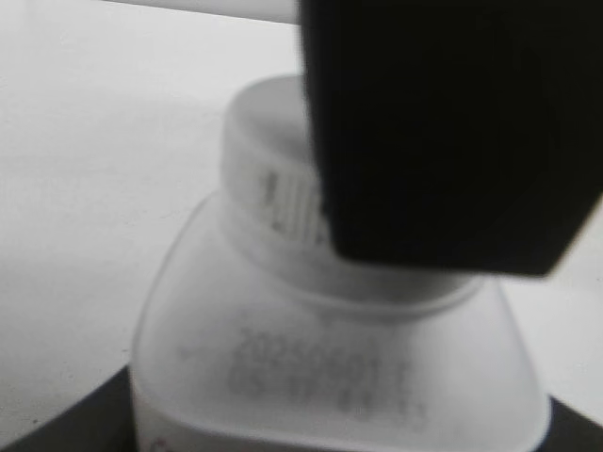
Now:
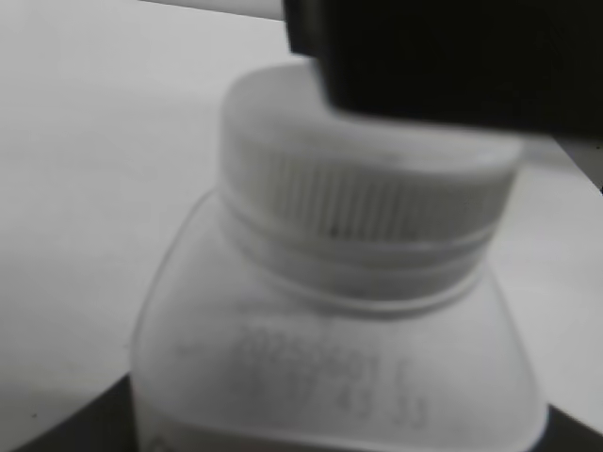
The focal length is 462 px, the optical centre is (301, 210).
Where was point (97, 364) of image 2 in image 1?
[98, 368]
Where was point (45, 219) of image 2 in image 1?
[47, 223]
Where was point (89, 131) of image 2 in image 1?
[92, 135]
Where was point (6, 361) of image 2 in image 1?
[6, 365]
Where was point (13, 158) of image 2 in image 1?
[16, 162]
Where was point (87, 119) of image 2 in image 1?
[89, 123]
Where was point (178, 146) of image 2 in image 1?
[180, 149]
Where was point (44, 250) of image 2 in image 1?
[46, 253]
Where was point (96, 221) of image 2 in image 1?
[98, 225]
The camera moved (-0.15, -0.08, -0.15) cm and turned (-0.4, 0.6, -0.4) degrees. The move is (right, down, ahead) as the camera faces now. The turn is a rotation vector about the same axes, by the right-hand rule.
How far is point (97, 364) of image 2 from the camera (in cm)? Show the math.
Match in image 1: (98, 368)
Lens distortion: small
Without the rotation = (98, 368) rotated by (0.4, -0.6, 0.4) degrees = (92, 364)
Parallax in x = 92 - 97 = -5 px, too small to triangulate
Depth: about 17.1 cm
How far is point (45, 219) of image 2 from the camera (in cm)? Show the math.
Match in image 1: (47, 223)
Lens distortion: small
Without the rotation = (47, 223) rotated by (0.4, -0.6, 0.4) degrees = (41, 218)
Parallax in x = 41 - 45 = -4 px, too small to triangulate
Depth: about 23.2 cm
